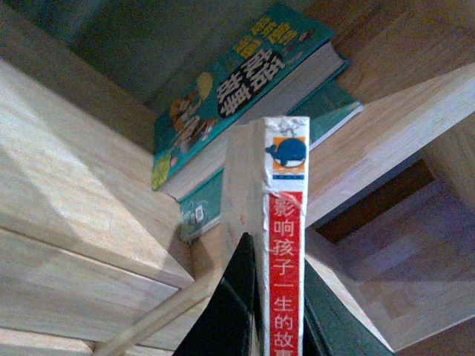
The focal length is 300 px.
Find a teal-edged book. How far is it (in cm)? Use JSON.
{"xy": [284, 57], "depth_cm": 30.1}
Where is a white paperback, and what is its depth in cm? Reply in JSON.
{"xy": [266, 168], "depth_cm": 6.4}
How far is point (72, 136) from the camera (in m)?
0.30
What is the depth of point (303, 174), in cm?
6.3
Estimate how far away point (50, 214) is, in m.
0.23
